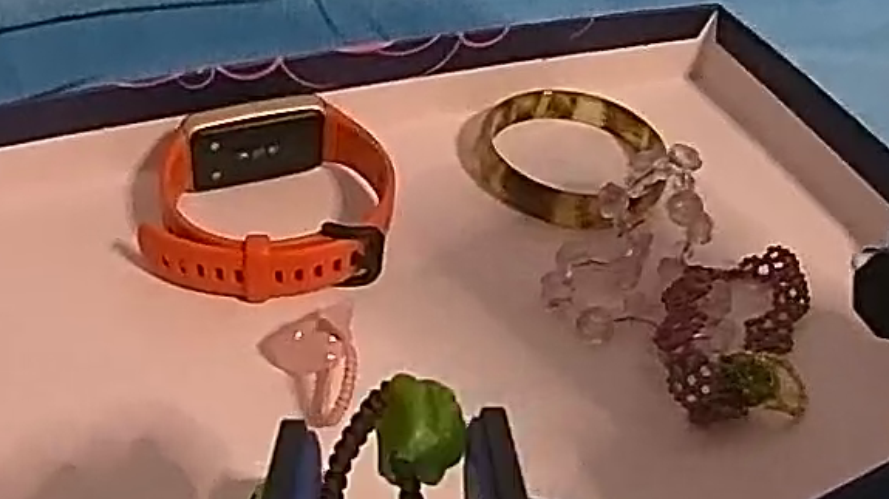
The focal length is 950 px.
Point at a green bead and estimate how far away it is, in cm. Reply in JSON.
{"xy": [418, 413], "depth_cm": 12.5}
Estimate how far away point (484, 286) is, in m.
0.257
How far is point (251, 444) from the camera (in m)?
0.211
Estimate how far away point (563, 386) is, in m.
0.231
